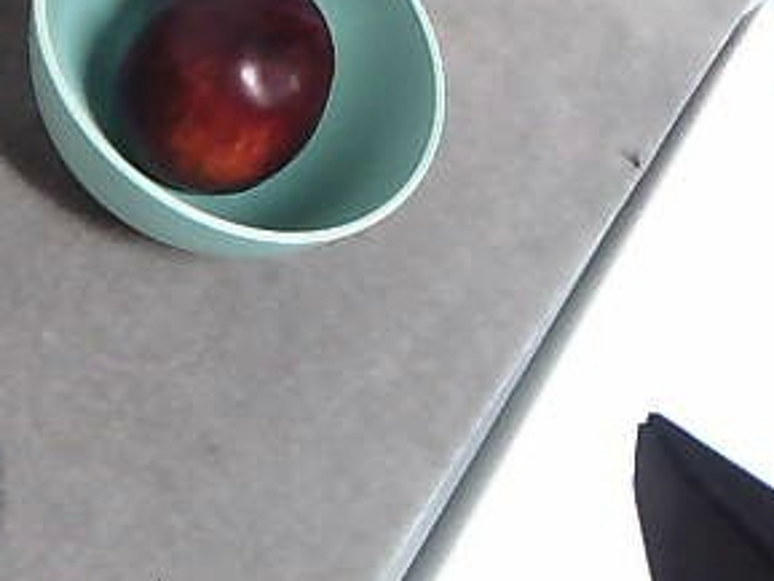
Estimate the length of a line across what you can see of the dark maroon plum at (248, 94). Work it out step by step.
Physical span ~ 5.4 cm
Endpoints: (146, 28), (308, 133)
Apparent span = sqrt((308 - 146)**2 + (133 - 28)**2) = 193 px
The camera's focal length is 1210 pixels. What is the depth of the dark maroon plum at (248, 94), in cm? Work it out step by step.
Depth = focal length * physical span / apparent span = 1210 * 5.4 / 193 = 33.9 cm
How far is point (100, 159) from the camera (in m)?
0.302
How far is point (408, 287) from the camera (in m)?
0.389
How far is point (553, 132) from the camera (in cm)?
44.7
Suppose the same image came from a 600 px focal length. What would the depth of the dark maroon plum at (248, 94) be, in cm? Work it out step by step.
Depth = focal length * physical span / apparent span = 600 * 5.4 / 193 = 16.8 cm
